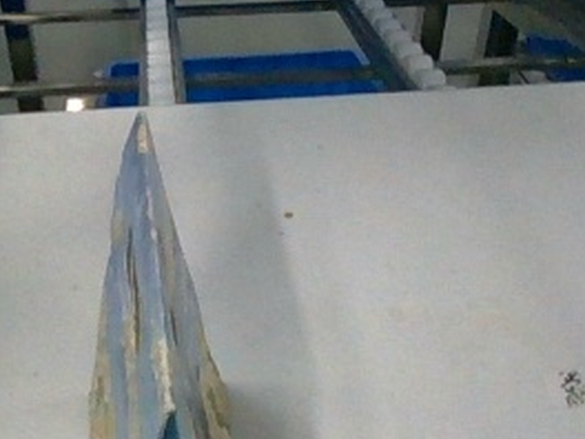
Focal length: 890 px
- Which one is more distant from the lens: the spot at pixel (x=357, y=158) or the spot at pixel (x=371, y=400)?
A) the spot at pixel (x=371, y=400)
B) the spot at pixel (x=357, y=158)
- B
- i need the depth for the spot at pixel (x=18, y=400)
A) 56.0 cm
B) 39.3 cm
- B
- Please compute the straight-line distance between the spot at pixel (x=481, y=298) and the spot at pixel (x=357, y=158).
A) 7.6 cm
B) 3.0 cm
C) 12.1 cm
D) 4.8 cm
- C
- The spot at pixel (x=40, y=322) — depth?
A) 42.8 cm
B) 90.5 cm
C) 62.2 cm
D) 131.6 cm
- A
- Guess how far the spot at pixel (x=506, y=249) is from the lens.
A) 422.4 cm
B) 47.7 cm
C) 98.8 cm
D) 204.2 cm
- B
- Estimate the distance that separates the spot at pixel (x=490, y=289) and the spot at pixel (x=506, y=249).
A) 3.3 cm
B) 6.3 cm
C) 1.7 cm
D) 12.1 cm
- A
- Range to the spot at pixel (x=490, y=289)?
A) 45.4 cm
B) 85.1 cm
- A
- Let me check the distance from the spot at pixel (x=40, y=322) to the spot at pixel (x=18, y=400).
A) 1.3 cm
B) 4.6 cm
C) 0.7 cm
D) 2.4 cm
- B
